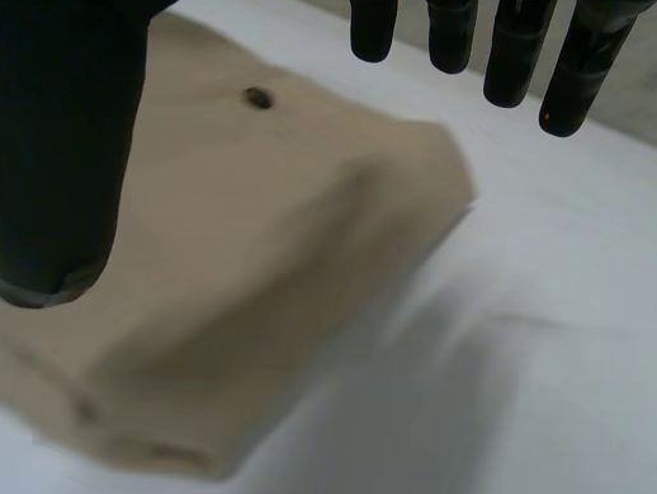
(1) Can you see whether point <530, 241> or point <425, 338> is farther from the camera?
Solution: point <530, 241>
(2) Am I right that point <324, 348> is closer to the camera than point <469, 276>, or not?
Solution: yes
(3) does point <603, 440> sit closer to the lens than point <630, 335> does
Solution: yes
(4) Range to point <652, 391>? Answer in m. Just the number.
Solution: 0.226
(5) How far from point <530, 241> is point <324, 348>? Answer in m. Just the number.
Solution: 0.179
